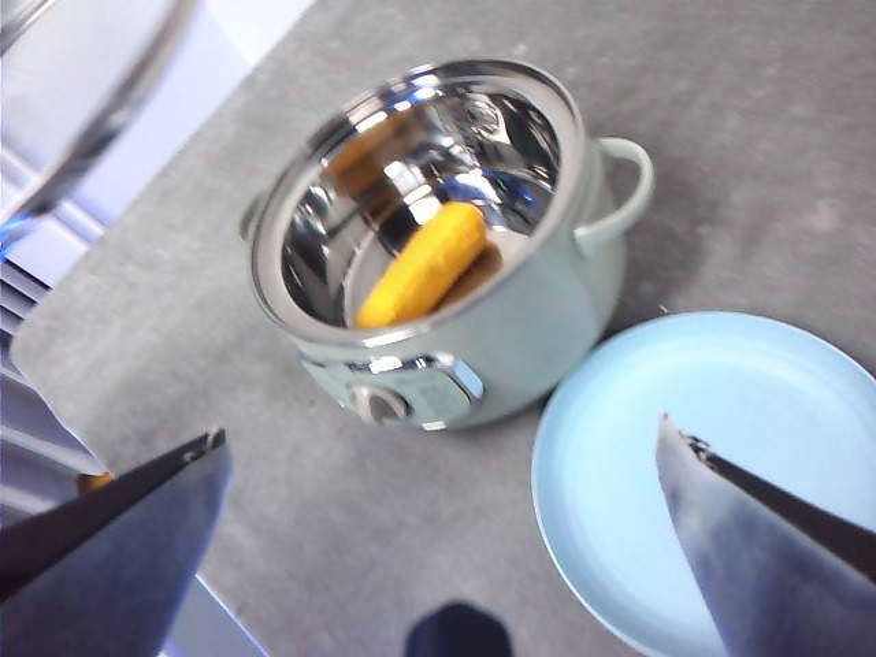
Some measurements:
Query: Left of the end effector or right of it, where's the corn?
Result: It's left for the corn.
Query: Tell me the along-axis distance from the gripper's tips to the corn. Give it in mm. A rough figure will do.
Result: Still 298mm.
